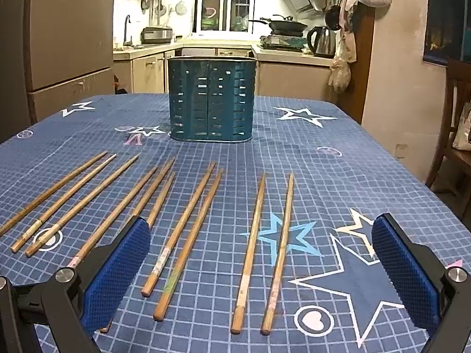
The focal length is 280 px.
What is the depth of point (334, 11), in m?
1.38
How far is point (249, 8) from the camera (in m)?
3.30
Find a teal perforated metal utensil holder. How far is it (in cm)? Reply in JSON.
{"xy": [210, 91], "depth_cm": 43.6}
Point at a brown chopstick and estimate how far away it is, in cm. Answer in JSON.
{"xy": [266, 325], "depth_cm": 15.3}
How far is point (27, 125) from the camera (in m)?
0.70
